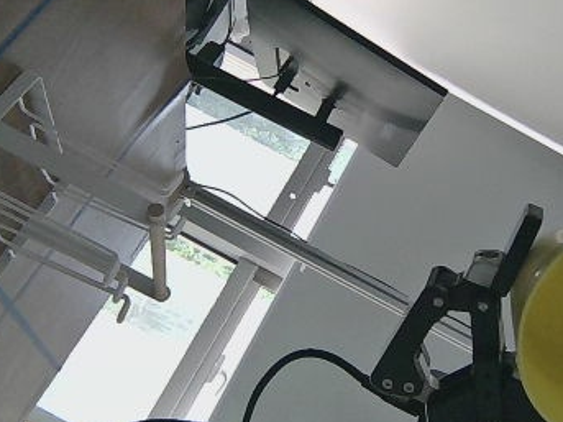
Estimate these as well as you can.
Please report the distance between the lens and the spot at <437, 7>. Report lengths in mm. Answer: about 2589 mm
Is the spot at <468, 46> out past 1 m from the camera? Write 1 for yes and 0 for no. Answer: 1
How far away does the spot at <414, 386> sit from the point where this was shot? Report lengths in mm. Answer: about 386 mm
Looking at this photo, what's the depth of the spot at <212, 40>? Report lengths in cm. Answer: about 150.6 cm
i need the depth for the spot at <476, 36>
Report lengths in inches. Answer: about 102.8 in
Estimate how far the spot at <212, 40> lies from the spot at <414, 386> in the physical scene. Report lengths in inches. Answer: about 47.8 in
